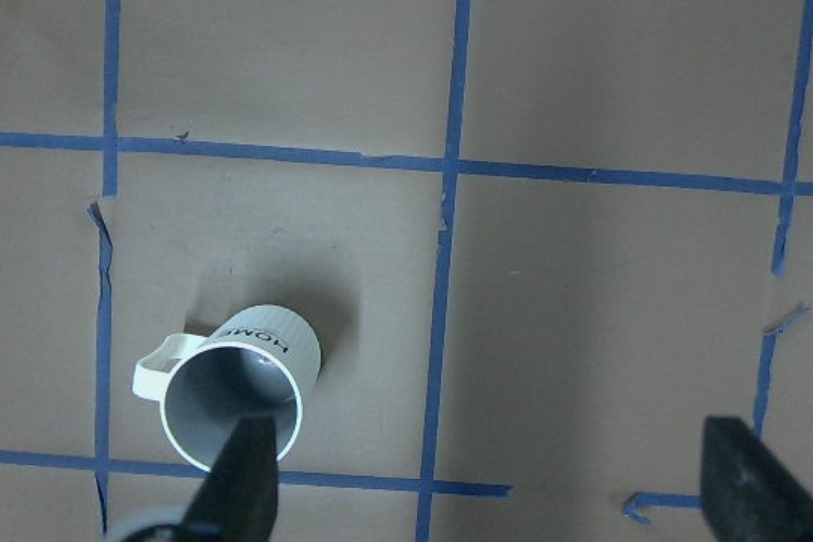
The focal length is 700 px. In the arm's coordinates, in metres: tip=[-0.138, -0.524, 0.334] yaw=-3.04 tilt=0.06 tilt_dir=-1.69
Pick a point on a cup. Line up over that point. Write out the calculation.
Cup: at (256, 368)
Spot straight below the gripper: (445, 239)
Offset right in the picture ≈ -0.140 m
Offset up in the picture ≈ -0.090 m
Picture right, in the arm's axes = (cos(yaw), sin(yaw)) = (cos(-3.04), sin(-3.04)) = (-0.995, -0.101)
Picture up, in the arm's axes = (-sin(yaw), cos(yaw)) = (0.101, -0.995)
Move = offset right × picture right + offset up × picture up = -0.140 × (-0.995, -0.101) + (-0.090) × (0.101, -0.995) = (0.130, 0.104) m
Target = tip + move = (-0.138, -0.524) + (0.130, 0.104) = (-0.008, -0.420) m
Distance to move = √(0.130² + 0.104²) = 0.166 m
Already lined up (within 0.02 m)? 0.166 ≥ 0.02, so no
